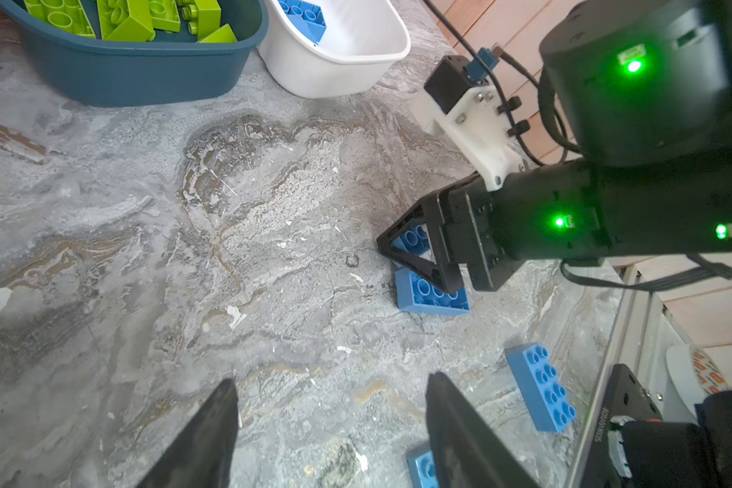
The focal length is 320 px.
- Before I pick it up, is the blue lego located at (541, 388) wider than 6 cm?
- no
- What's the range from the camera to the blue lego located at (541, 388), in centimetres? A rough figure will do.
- About 29 cm.
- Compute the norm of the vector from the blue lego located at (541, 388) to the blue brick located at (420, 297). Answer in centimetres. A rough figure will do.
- The distance is about 14 cm.
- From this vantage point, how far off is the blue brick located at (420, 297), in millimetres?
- Its depth is about 274 mm.
